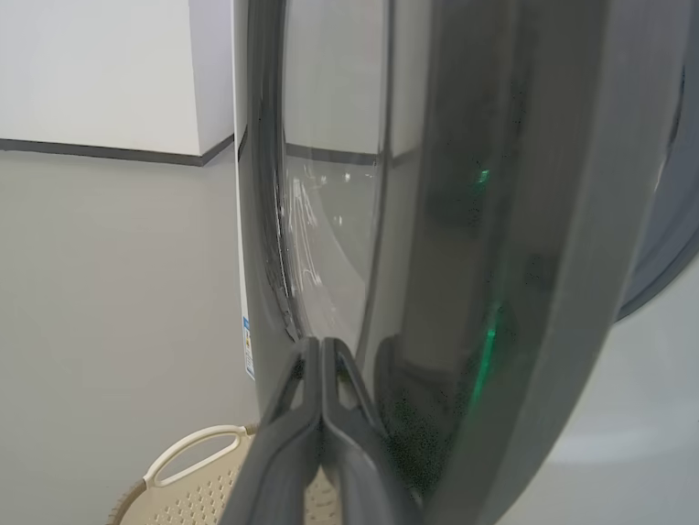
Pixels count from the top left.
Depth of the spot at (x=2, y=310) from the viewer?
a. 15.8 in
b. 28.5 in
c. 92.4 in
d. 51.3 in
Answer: b. 28.5 in
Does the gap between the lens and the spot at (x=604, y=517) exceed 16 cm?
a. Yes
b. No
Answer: a. Yes
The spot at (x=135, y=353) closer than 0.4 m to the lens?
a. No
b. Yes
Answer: a. No
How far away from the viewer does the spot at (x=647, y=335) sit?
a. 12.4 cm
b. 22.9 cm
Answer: b. 22.9 cm
